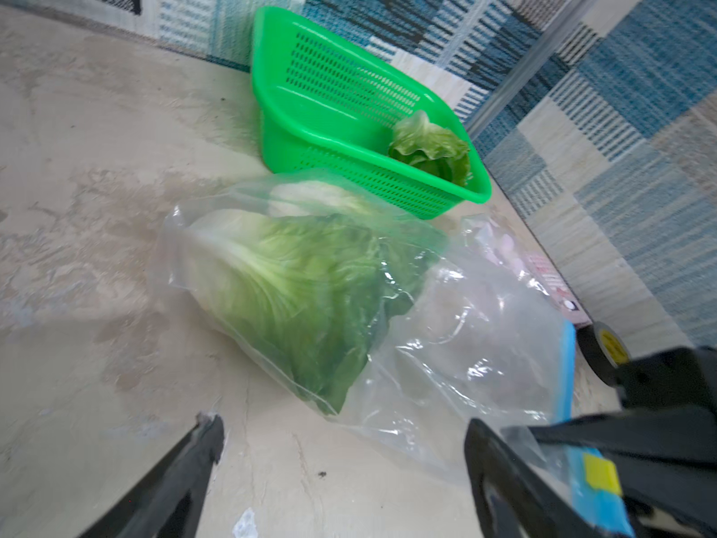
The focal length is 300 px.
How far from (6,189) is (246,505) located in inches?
11.46

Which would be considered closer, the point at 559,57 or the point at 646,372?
the point at 646,372

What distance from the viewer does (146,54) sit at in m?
0.363

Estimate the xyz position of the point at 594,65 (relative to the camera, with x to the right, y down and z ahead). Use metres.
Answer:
(0.503, -0.408, 0.660)

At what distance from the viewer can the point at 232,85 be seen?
0.420m

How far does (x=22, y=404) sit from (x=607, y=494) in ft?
0.988

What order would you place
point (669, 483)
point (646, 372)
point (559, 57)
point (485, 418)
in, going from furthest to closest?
1. point (559, 57)
2. point (485, 418)
3. point (646, 372)
4. point (669, 483)

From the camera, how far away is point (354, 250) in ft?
0.705

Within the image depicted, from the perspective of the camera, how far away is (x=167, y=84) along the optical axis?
0.357 meters

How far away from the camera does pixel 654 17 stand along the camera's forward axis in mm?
585

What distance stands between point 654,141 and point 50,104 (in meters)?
0.924

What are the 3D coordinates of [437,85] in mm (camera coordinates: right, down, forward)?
(180, -396, 694)

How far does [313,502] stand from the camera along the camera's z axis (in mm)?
231

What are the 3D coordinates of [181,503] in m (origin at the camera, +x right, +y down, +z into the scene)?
(-0.046, 0.057, 0.076)

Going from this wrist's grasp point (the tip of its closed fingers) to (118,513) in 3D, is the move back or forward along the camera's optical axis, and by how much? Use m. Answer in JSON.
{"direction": "back", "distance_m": 0.036}

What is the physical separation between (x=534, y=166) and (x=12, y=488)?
0.943 m

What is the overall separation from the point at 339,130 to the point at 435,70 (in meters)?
0.315

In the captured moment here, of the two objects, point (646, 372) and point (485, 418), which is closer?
point (646, 372)

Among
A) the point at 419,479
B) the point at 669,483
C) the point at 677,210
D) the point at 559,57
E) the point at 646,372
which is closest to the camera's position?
the point at 669,483

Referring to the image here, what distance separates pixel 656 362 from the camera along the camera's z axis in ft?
0.560

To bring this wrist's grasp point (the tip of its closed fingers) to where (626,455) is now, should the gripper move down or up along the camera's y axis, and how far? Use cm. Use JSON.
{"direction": "down", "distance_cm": 2.7}

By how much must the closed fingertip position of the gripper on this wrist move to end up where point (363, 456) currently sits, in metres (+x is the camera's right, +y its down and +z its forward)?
(0.009, 0.105, 0.171)

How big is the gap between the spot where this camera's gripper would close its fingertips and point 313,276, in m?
0.117

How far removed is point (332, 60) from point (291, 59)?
6.6 centimetres

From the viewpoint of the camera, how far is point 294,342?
7.67 inches

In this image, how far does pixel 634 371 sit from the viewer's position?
18.2cm

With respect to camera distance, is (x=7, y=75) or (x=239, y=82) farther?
(x=239, y=82)
